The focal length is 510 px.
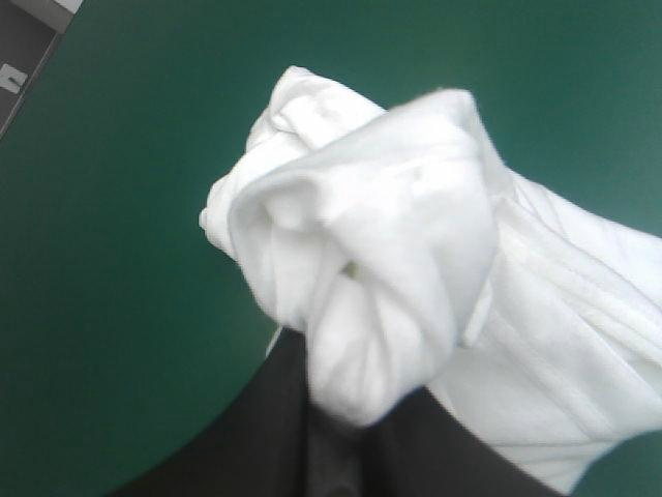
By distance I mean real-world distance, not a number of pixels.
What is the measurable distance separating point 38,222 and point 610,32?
0.532 meters

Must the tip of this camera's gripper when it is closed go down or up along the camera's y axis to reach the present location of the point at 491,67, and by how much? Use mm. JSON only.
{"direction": "up", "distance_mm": 139}

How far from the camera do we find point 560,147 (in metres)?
0.310

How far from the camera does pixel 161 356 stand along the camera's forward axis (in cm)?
39.8

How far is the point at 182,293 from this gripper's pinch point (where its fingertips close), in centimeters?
31.1

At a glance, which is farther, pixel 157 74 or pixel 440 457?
pixel 157 74

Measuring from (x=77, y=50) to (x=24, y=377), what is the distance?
0.368 meters

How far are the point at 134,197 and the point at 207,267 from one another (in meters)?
0.123

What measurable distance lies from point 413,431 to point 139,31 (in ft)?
1.895

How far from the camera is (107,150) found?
51.7cm

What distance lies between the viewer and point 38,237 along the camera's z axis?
0.522 m

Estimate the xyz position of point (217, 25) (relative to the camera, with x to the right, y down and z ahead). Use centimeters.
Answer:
(-10.8, -19.2, 49.6)

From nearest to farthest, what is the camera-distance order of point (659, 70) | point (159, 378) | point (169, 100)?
1. point (659, 70)
2. point (159, 378)
3. point (169, 100)

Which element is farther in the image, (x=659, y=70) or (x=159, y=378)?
(x=159, y=378)

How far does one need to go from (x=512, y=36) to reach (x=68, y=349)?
0.434 metres

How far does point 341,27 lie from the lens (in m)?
0.422

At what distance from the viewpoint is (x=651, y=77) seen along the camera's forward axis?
301mm

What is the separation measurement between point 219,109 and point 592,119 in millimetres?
301

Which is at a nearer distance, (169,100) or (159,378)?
(159,378)

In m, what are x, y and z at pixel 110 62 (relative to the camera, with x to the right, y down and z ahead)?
(-0.239, -0.177, 0.562)

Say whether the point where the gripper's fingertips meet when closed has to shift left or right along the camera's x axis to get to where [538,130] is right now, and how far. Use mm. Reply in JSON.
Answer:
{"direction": "right", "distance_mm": 128}

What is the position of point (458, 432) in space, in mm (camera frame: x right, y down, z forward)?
(19, 31, 76)

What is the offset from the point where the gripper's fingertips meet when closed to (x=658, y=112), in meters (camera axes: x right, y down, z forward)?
(0.185, -0.096, 0.170)

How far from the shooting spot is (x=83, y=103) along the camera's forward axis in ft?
1.842

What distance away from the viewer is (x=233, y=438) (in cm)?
7.2

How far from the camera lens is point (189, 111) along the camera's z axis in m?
0.480

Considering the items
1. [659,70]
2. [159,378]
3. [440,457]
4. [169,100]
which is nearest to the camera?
[440,457]
